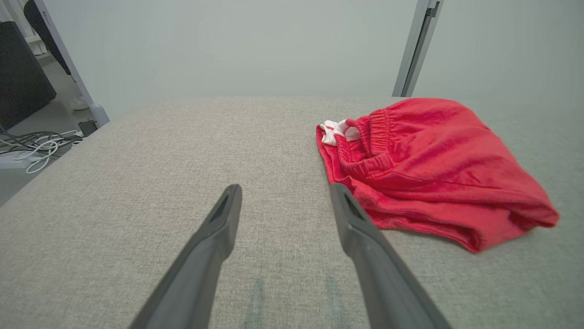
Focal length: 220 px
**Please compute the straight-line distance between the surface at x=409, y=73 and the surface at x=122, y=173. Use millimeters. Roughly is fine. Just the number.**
749

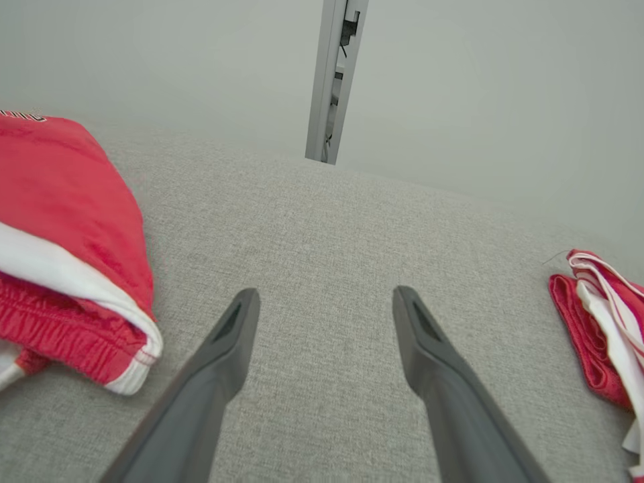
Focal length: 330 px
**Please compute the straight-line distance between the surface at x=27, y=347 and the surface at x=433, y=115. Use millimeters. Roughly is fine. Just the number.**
648

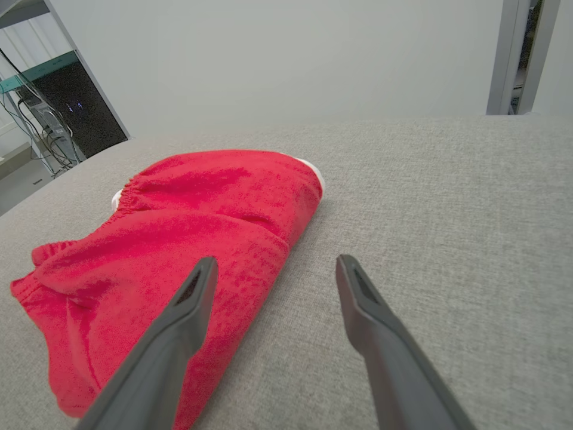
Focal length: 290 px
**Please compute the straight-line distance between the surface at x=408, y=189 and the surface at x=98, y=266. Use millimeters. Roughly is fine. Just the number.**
190

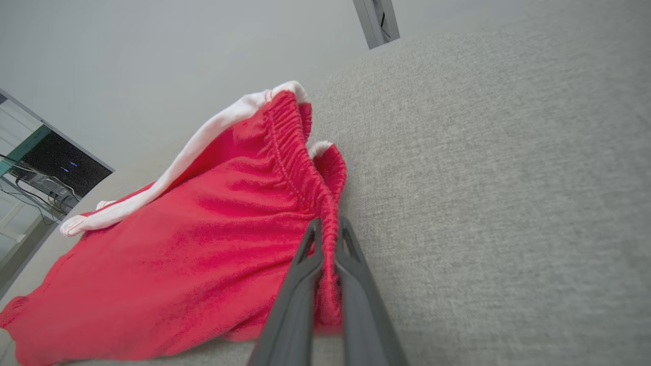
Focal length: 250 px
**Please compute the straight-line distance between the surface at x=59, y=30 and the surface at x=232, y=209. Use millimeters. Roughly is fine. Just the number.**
783

